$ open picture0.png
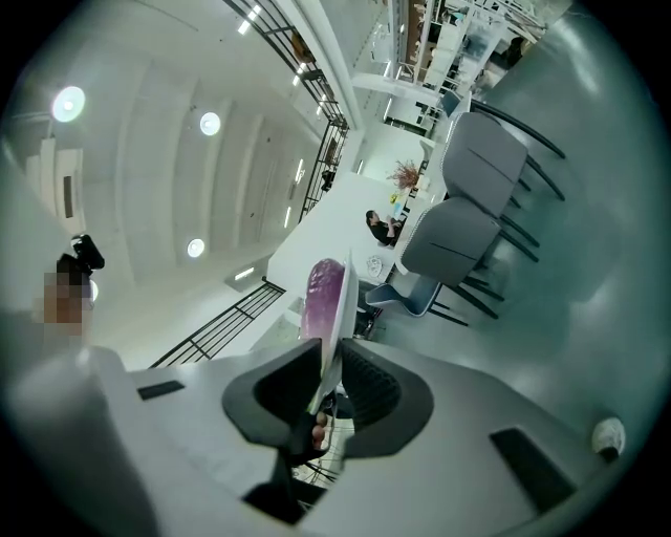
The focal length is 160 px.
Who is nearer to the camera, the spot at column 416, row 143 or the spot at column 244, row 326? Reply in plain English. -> Of the spot at column 416, row 143 and the spot at column 244, row 326, the shallower in depth is the spot at column 244, row 326.
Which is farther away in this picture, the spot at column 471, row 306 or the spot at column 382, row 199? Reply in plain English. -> Comparing the spot at column 382, row 199 and the spot at column 471, row 306, the more distant object is the spot at column 382, row 199.
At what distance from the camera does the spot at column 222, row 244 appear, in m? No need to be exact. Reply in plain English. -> The spot at column 222, row 244 has a depth from the camera of 5.9 m.
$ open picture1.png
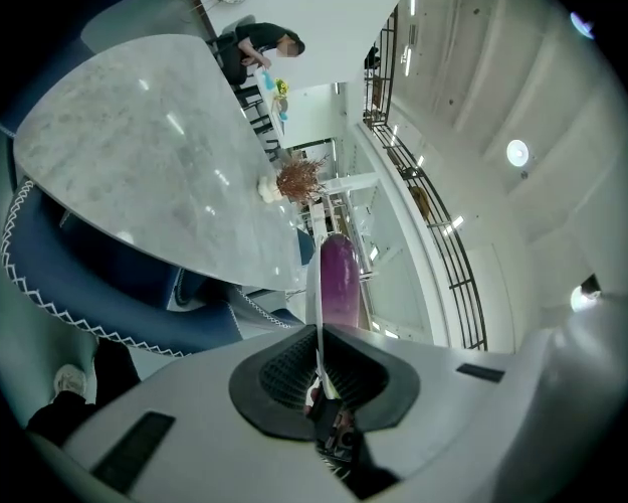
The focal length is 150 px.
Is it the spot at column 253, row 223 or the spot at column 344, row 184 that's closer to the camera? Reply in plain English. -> Comparing the spot at column 253, row 223 and the spot at column 344, row 184, the smaller distance from the camera belongs to the spot at column 253, row 223.
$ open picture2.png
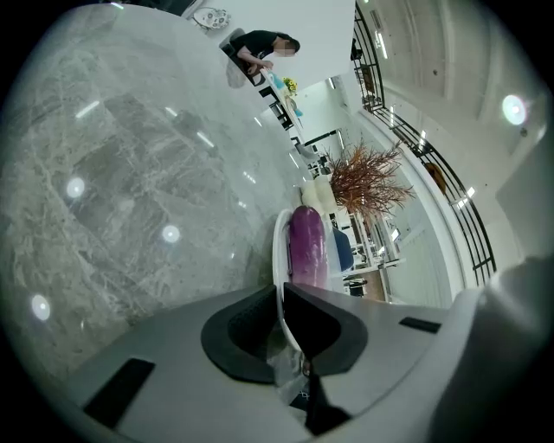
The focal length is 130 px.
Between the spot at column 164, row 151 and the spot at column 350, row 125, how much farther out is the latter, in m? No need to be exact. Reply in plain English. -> The extra depth of the spot at column 350, row 125 over the spot at column 164, row 151 is 4.3 m.
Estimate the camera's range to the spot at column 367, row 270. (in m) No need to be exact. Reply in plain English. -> The spot at column 367, row 270 has a depth from the camera of 1.9 m.
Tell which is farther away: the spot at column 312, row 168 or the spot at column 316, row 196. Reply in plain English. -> Measured from the camera, the farther of the spot at column 312, row 168 and the spot at column 316, row 196 is the spot at column 312, row 168.
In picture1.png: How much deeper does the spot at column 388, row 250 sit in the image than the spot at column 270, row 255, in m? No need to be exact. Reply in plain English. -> The depth of the spot at column 388, row 250 exceeds that of the spot at column 270, row 255 by 3.2 m.
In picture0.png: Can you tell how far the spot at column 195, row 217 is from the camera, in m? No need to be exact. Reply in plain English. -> Looking through the camera, the spot at column 195, row 217 is about 4.3 m away.
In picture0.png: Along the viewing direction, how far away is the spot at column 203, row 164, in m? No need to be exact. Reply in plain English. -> The camera is separated from the spot at column 203, row 164 by 3.7 m.
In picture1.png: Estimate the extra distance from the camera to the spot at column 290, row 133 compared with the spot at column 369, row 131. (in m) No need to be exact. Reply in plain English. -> How much farther the spot at column 290, row 133 is than the spot at column 369, row 131 from the camera: 1.3 m.
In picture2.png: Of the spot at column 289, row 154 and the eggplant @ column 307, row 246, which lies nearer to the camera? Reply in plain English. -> Checking the spot at column 289, row 154 against the eggplant @ column 307, row 246, the one with less depth is the eggplant @ column 307, row 246.
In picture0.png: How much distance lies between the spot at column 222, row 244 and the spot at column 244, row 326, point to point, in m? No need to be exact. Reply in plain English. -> Going straight from the spot at column 222, row 244 to the spot at column 244, row 326 covers 4.0 m.
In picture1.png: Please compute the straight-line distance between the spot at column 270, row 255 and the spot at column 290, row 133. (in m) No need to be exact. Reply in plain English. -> distance from the spot at column 270, row 255 to the spot at column 290, row 133 is roughly 6.4 m
